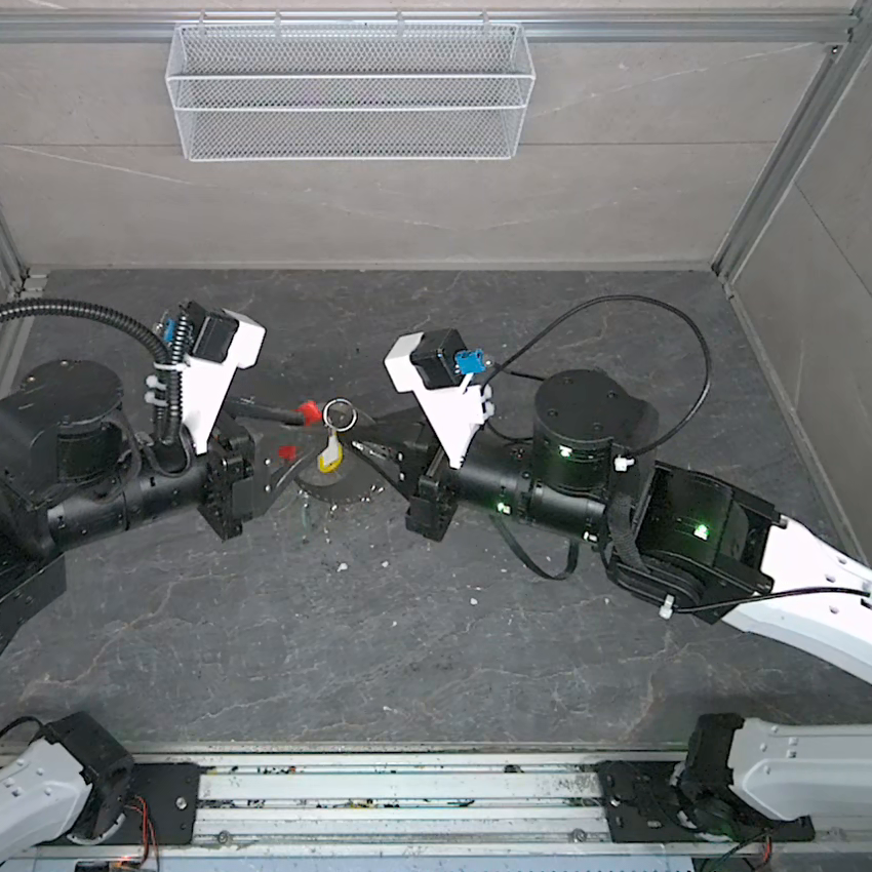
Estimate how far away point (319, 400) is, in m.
1.071
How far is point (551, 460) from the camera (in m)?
0.460
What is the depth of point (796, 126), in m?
1.044
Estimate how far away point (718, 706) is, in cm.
82.1
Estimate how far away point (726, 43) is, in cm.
98.2
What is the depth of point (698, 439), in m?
1.034
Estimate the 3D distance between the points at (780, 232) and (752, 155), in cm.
14.2
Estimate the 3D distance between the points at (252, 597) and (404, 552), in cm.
19.2
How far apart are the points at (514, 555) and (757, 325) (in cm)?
88.2
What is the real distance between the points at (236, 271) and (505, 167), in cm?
45.6
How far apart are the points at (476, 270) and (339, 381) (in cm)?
31.7
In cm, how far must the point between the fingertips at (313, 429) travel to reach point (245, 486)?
8.7
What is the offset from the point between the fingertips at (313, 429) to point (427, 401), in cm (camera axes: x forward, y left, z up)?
-6.4, -7.9, 2.7
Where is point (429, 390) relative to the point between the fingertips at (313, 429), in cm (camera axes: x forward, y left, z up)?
-6.7, -8.0, 3.5
